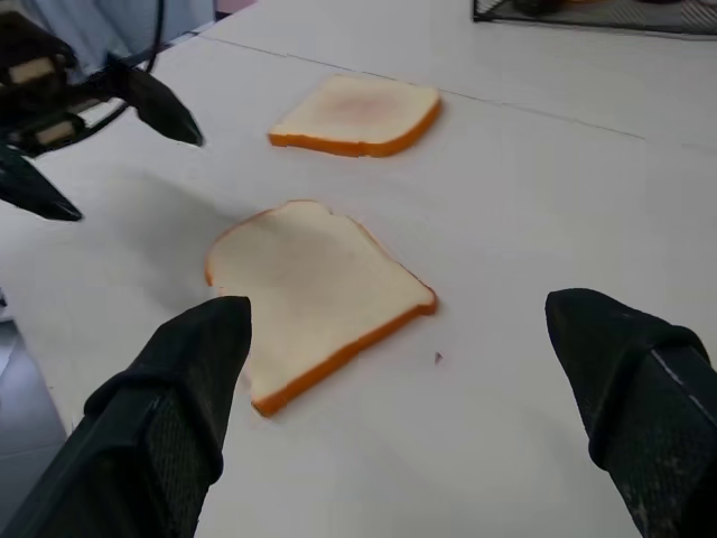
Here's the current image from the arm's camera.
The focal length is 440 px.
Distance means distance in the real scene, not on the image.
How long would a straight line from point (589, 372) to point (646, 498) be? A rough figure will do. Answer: approx 2 centimetres
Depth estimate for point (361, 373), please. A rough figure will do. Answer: That's 23 centimetres.
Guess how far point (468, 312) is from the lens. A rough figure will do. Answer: Around 24 centimetres.
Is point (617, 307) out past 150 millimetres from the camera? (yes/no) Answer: No
